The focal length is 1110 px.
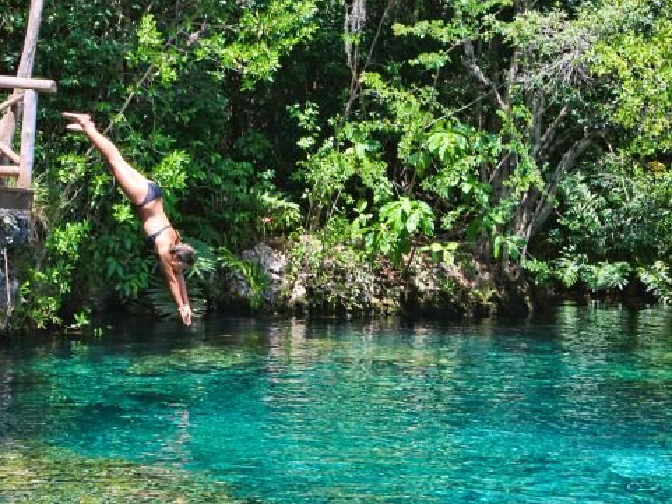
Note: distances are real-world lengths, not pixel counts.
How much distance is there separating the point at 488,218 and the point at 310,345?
5649 millimetres

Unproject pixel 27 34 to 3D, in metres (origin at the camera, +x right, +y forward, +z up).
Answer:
(-4.21, 15.14, 2.98)

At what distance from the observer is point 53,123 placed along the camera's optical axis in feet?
56.0

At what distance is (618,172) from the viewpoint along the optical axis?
2120 cm

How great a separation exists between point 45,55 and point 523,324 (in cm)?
867

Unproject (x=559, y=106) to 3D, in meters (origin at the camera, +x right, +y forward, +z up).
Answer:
(4.25, 21.22, 2.76)

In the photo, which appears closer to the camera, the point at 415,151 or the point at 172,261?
the point at 172,261

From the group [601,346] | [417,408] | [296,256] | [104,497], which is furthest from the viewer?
[296,256]

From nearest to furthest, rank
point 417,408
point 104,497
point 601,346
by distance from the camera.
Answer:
point 104,497, point 417,408, point 601,346

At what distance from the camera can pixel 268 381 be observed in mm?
12225

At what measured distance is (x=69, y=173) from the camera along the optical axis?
53.3 ft

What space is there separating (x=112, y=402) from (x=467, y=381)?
13.1 ft

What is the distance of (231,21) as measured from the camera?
60.9ft

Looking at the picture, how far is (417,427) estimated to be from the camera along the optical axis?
9957mm

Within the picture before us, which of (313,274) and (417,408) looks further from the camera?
(313,274)

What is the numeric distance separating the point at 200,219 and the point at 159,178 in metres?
2.61

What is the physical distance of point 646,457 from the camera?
8.95 meters

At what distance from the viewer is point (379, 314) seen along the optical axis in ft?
63.3

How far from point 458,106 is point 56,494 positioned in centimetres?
1534

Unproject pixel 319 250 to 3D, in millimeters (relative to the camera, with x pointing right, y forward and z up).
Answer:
(-285, 18873, 24)

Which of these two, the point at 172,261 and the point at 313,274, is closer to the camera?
the point at 172,261

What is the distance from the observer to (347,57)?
68.5 ft

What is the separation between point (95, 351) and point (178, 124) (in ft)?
18.4
